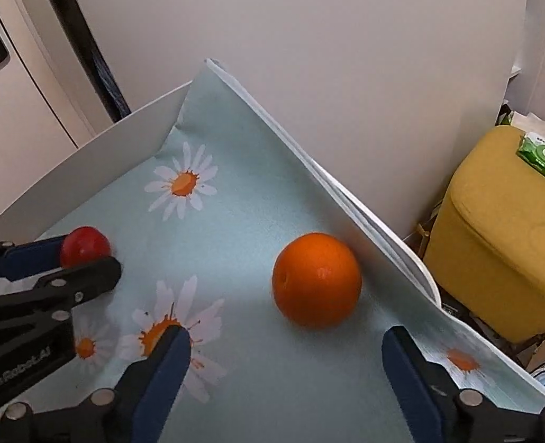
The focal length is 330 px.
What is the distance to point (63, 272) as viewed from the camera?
12.8 cm

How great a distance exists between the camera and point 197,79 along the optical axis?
0.182 m

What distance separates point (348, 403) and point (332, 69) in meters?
0.359

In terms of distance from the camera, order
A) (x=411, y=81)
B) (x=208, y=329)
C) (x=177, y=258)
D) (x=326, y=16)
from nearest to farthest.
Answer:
(x=208, y=329)
(x=177, y=258)
(x=326, y=16)
(x=411, y=81)

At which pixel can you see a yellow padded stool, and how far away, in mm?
[520,226], 474 mm

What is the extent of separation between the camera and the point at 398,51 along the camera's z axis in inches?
15.59

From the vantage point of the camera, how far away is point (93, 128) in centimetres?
95.2

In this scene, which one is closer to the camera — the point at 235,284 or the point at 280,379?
the point at 280,379

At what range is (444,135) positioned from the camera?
0.643 meters

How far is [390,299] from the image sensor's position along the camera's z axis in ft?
0.376

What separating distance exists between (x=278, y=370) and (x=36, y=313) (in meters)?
0.099

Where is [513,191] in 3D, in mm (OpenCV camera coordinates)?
(479, -71, 517)

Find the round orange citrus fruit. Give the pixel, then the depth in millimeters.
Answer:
(316, 279), 110 millimeters

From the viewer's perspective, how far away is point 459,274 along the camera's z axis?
621 mm

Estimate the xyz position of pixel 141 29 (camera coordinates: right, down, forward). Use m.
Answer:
(-0.107, -0.158, 0.215)

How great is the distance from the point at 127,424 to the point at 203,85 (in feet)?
0.571

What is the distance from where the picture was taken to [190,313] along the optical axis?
145mm

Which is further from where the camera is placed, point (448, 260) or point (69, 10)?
point (448, 260)

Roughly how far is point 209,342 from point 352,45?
14.39 inches

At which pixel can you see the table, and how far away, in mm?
(367, 226), 107 mm
